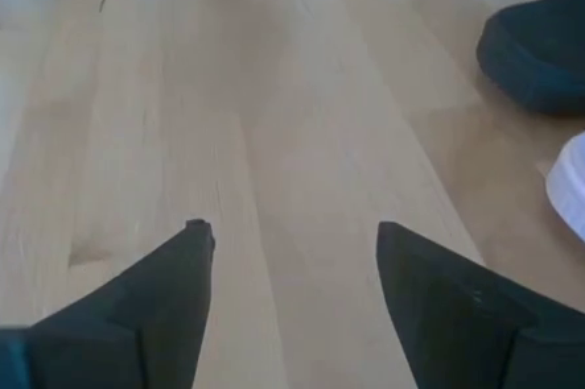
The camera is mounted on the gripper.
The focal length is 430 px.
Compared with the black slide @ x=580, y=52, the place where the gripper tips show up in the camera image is lower.
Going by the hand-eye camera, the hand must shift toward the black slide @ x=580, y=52 up.
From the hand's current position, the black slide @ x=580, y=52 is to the right.
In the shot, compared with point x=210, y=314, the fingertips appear higher.
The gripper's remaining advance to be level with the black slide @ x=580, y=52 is 0.137 metres.
